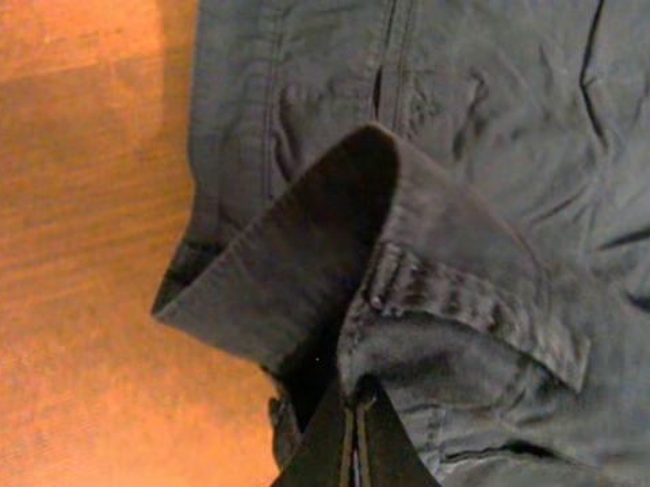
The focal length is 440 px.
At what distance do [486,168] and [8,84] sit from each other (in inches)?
10.15

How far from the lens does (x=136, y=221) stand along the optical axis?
0.226 m

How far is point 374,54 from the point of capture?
255mm

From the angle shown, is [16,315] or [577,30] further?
[577,30]

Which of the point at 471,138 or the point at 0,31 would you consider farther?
the point at 471,138

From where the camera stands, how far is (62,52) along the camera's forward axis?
22.1 centimetres

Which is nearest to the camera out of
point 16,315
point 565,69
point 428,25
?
point 16,315

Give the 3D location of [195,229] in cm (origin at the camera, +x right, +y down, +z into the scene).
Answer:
(-6.4, -0.7, 22.7)

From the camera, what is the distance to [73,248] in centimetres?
22.0

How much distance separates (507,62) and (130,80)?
0.225m

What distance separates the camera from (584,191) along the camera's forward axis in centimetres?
28.9

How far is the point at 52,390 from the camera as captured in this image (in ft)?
0.710

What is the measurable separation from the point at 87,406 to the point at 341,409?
191 mm

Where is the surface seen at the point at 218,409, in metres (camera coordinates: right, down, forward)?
(-0.055, 0.086, 0.233)

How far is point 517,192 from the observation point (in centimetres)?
27.9

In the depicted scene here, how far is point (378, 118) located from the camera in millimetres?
253

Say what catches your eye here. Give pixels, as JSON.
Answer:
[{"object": "waistband", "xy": [469, 292]}]

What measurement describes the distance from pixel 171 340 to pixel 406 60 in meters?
0.206
